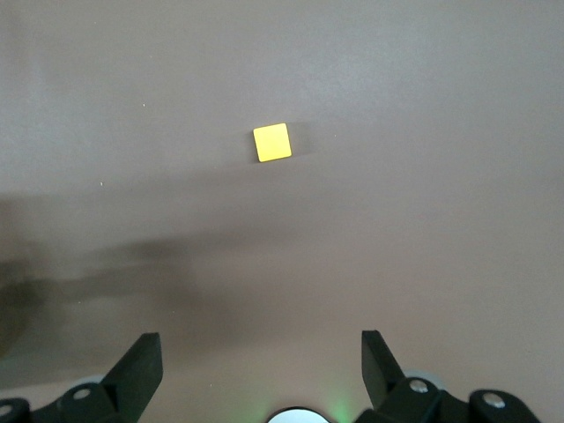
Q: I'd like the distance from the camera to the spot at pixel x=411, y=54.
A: The camera is 52.0 cm from the spot at pixel x=411, y=54.
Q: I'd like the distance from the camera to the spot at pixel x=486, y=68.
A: The camera is 52.4 cm from the spot at pixel x=486, y=68.
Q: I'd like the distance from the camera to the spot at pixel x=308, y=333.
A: The camera is 65.1 cm from the spot at pixel x=308, y=333.
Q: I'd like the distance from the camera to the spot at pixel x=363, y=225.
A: The camera is 59.3 cm from the spot at pixel x=363, y=225.
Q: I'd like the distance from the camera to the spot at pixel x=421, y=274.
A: The camera is 61.5 cm from the spot at pixel x=421, y=274.
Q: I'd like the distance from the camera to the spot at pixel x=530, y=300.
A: The camera is 62.5 cm from the spot at pixel x=530, y=300.
